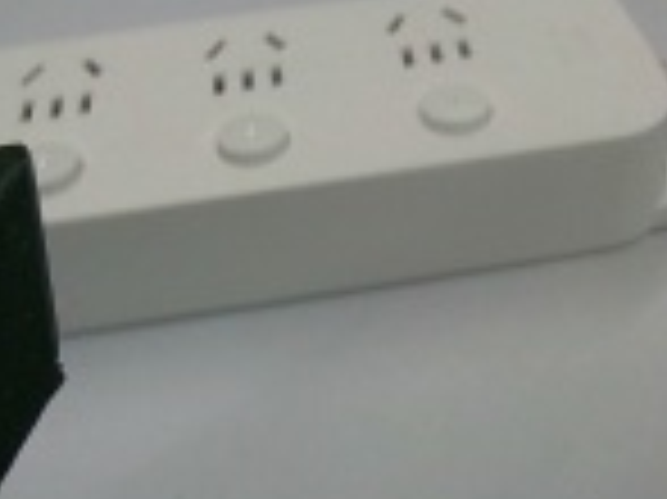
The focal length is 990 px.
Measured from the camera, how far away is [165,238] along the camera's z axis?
0.198 m

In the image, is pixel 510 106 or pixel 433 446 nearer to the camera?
pixel 433 446

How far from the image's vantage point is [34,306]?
95 millimetres

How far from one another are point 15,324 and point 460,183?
12.0 cm

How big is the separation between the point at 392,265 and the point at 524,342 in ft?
0.105

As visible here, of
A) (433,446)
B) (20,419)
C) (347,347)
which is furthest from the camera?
(347,347)

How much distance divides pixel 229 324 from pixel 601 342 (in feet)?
0.254

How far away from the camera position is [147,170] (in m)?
0.201

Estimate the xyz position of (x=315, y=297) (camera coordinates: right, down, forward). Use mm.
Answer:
(-4, 10, 214)

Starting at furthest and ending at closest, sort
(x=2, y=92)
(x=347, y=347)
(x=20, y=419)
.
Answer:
(x=2, y=92)
(x=347, y=347)
(x=20, y=419)

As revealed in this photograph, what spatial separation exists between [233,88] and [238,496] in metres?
0.090

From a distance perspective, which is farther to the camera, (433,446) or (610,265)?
(610,265)

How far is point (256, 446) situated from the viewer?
7.39 inches

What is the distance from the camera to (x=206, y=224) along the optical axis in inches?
7.77

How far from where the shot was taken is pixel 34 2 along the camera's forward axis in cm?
32.5

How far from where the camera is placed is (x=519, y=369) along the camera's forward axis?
0.193m

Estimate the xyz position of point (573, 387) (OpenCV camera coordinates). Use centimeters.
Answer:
(4.7, 2.7, 18.8)

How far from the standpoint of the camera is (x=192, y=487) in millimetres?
183

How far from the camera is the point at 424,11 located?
23.6cm

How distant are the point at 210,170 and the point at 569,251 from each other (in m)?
0.078

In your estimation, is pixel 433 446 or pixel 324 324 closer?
pixel 433 446

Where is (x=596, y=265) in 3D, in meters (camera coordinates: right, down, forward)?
(0.057, 0.003, 0.211)

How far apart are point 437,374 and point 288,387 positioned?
0.030 metres
